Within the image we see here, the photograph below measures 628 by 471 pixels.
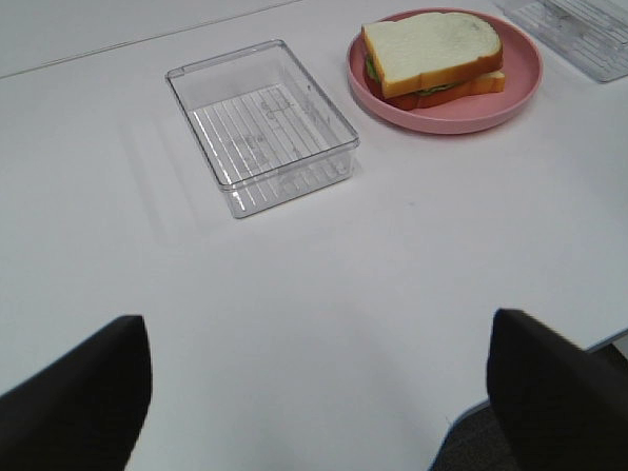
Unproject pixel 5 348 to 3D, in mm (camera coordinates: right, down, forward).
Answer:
(-233, 85, 403)

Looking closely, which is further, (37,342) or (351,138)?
(351,138)

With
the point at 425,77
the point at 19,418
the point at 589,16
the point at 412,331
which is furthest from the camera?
the point at 589,16

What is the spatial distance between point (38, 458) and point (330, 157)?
1.323 feet

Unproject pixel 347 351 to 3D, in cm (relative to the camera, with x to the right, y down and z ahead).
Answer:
(2.4, 8.5, 38.8)

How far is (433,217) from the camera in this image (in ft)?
1.520

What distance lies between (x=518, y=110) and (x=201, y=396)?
399 mm

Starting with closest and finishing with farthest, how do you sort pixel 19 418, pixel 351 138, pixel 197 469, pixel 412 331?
1. pixel 19 418
2. pixel 197 469
3. pixel 412 331
4. pixel 351 138

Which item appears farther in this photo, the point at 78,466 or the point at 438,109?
the point at 438,109

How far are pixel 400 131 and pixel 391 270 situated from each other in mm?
176

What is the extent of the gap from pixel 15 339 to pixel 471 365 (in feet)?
1.123

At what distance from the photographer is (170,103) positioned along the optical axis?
0.582 metres

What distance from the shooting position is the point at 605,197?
1.537 feet

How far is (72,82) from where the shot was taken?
614 mm

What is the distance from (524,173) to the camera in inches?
19.38

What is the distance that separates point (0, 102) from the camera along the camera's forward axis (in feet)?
1.950

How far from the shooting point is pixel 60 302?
1.395 feet

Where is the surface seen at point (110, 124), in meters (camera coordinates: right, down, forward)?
(-0.220, -0.120, 0.562)

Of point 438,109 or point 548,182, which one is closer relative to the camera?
point 548,182

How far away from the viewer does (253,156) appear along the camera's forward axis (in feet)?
1.713

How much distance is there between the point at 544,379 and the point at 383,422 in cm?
27.7

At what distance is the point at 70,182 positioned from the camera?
1.674 ft

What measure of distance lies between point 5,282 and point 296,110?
0.321 metres
